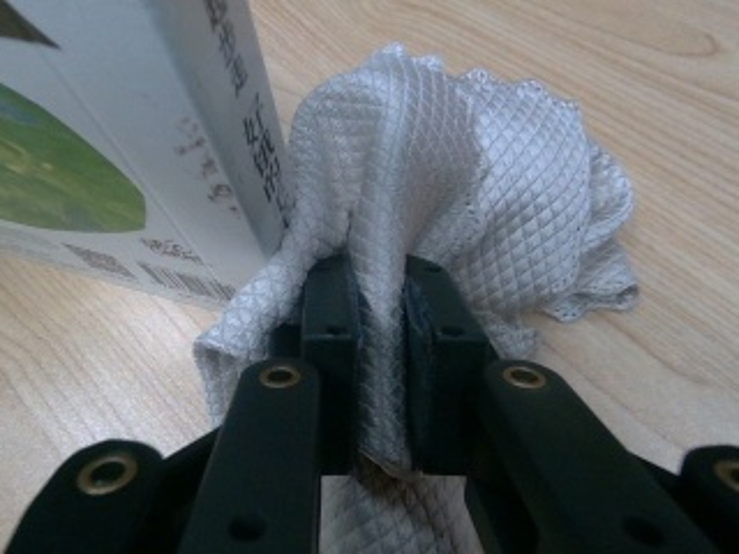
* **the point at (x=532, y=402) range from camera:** 6.7 centimeters
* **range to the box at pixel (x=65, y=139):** 6.5 centimeters
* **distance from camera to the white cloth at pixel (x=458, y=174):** 11.2 centimeters
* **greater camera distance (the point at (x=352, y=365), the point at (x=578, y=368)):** the point at (x=578, y=368)
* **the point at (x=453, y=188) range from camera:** 11.4 centimeters
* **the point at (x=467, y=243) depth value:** 11.5 centimeters
